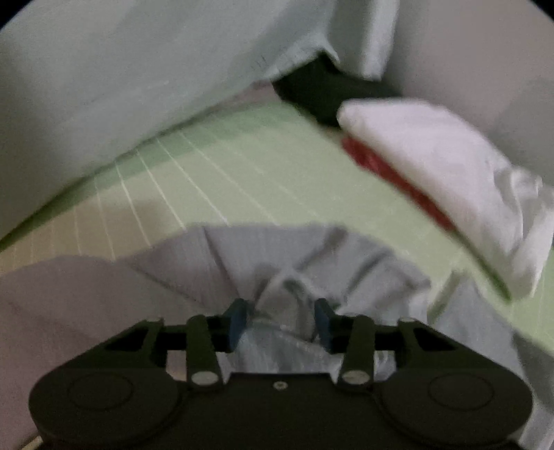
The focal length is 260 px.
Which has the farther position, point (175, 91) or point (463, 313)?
point (175, 91)

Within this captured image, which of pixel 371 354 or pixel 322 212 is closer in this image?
pixel 371 354

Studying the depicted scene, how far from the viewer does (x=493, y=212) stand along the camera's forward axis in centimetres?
22.6

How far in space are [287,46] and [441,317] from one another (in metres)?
0.459

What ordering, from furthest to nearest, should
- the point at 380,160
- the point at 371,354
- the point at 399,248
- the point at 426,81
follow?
the point at 426,81
the point at 380,160
the point at 399,248
the point at 371,354

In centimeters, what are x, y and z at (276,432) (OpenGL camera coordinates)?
(-0.1, -3.6, -4.1)

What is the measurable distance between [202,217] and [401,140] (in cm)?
26.9

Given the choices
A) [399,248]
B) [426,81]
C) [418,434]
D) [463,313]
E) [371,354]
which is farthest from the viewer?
[426,81]

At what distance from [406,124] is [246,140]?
247 millimetres

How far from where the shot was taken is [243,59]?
31.6 centimetres

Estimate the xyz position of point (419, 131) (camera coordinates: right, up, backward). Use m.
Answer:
(0.200, 0.165, -0.314)

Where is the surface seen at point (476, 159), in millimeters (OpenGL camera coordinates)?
(296, 130, -299)

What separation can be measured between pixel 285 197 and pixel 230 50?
23.2cm

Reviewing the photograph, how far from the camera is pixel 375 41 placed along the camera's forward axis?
33.6 centimetres

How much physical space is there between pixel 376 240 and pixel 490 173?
0.242 metres

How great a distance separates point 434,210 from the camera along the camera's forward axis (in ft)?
0.894

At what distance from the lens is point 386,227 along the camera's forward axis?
0.880ft

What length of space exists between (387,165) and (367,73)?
227 mm

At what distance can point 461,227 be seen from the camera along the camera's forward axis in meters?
0.237

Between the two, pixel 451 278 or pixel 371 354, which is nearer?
pixel 371 354

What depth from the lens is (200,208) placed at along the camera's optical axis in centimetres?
27.5

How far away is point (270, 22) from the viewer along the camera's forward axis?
28.1cm

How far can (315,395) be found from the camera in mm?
52
